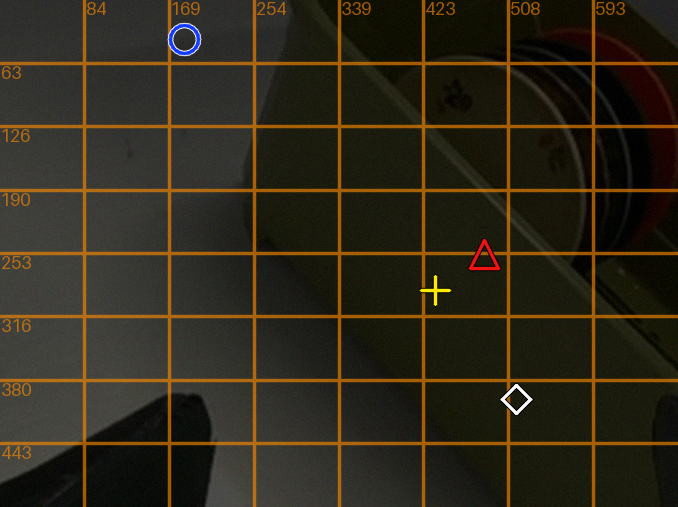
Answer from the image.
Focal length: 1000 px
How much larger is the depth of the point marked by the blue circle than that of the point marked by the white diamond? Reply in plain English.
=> 235 mm.
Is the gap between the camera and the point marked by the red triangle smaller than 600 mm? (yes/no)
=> Yes
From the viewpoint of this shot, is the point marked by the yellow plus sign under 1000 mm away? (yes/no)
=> Yes
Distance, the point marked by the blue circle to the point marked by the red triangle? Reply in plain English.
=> 346 mm
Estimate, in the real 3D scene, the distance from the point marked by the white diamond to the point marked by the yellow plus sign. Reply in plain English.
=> About 68 mm.
